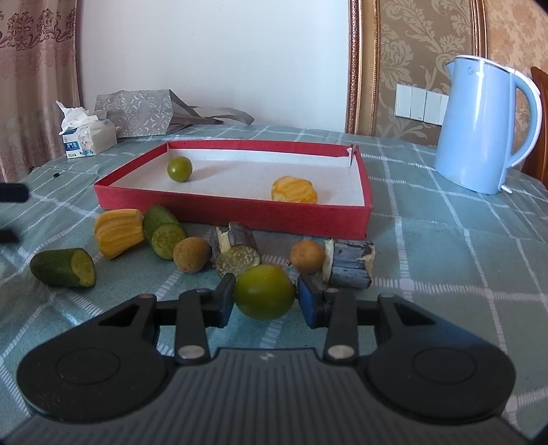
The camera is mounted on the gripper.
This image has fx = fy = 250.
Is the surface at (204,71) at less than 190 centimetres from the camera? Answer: yes
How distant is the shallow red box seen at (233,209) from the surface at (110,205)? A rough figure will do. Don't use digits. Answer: seventeen centimetres
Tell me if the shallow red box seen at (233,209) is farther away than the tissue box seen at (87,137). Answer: no
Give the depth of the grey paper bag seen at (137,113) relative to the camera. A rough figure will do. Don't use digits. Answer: fifty-seven centimetres
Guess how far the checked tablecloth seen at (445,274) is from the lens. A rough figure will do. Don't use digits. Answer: eighteen centimetres
